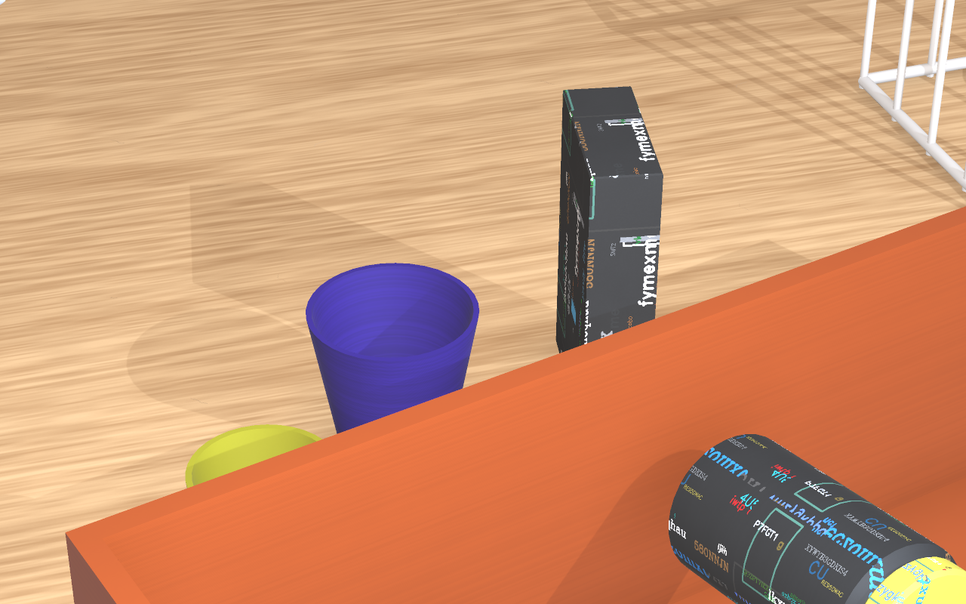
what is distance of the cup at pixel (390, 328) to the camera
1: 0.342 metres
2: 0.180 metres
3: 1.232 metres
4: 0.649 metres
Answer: 3
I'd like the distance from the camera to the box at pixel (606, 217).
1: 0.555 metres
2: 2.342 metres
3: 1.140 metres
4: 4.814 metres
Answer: 3
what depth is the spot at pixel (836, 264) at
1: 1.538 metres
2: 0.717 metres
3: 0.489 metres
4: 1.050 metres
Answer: 4
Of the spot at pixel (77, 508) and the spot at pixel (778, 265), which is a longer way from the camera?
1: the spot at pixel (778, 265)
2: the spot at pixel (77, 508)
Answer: 1
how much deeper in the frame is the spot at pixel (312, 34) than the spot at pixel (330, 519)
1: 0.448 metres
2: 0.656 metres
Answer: 2
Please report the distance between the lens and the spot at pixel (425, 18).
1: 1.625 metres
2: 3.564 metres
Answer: 1
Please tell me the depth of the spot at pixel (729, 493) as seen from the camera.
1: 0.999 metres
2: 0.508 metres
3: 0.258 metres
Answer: 1
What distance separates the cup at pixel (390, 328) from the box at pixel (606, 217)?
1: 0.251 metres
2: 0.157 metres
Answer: 2
